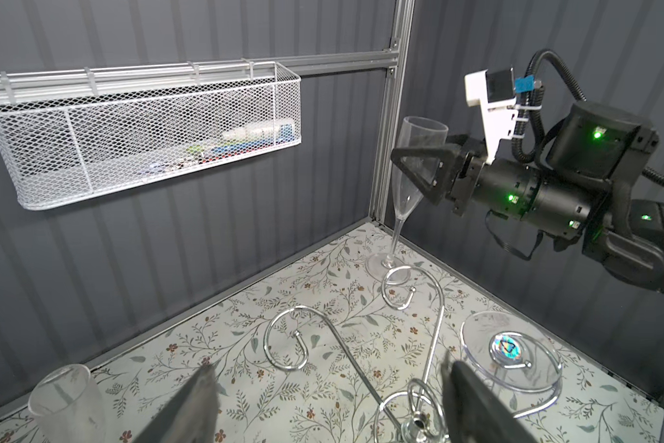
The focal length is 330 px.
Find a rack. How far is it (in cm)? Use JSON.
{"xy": [90, 134], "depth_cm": 38.0}
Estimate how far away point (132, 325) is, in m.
0.652
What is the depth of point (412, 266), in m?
0.841
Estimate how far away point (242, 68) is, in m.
0.577
